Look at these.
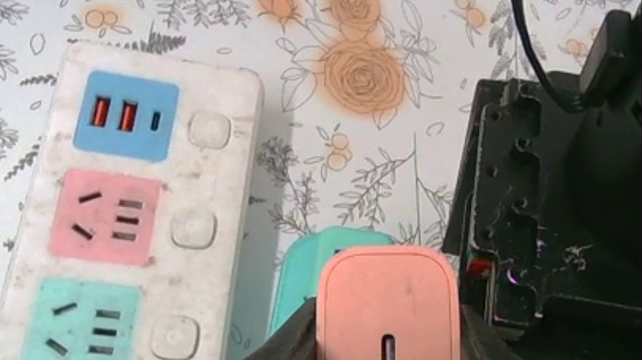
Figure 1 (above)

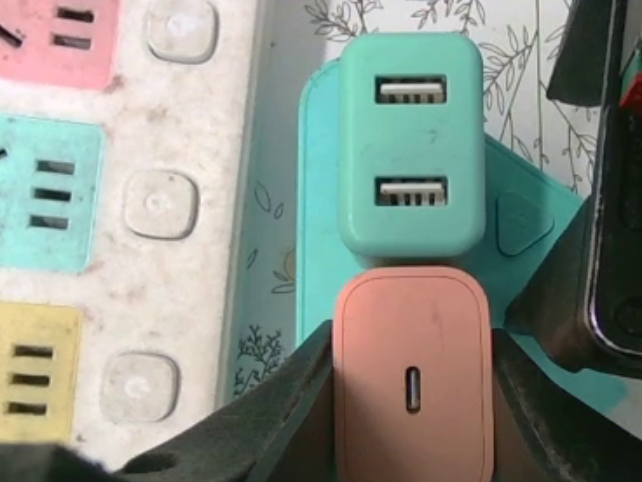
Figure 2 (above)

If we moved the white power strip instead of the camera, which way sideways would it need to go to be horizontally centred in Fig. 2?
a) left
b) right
b

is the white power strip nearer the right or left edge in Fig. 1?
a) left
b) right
a

